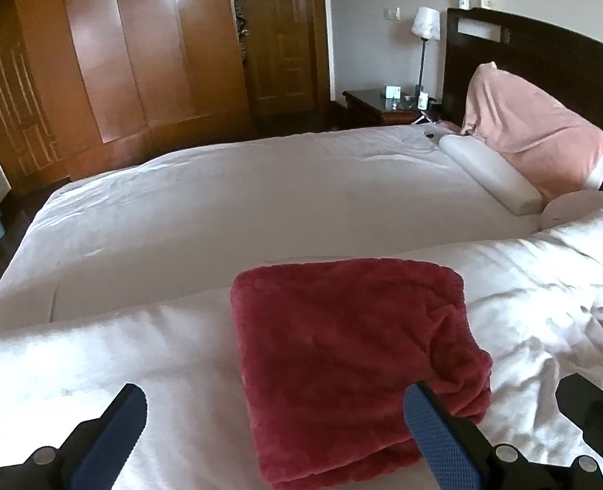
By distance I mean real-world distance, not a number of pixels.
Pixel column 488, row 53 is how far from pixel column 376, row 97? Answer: Approx. 67.6 centimetres.
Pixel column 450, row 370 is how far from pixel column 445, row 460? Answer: Approx. 29.4 centimetres.
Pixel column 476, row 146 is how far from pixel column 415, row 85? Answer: Approx. 68.6 centimetres.
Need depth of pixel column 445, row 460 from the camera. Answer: Approx. 8.0 centimetres.
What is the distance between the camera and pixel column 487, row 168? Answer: Approx. 93.5 centimetres.
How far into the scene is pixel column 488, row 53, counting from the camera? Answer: Approx. 97.2 centimetres.
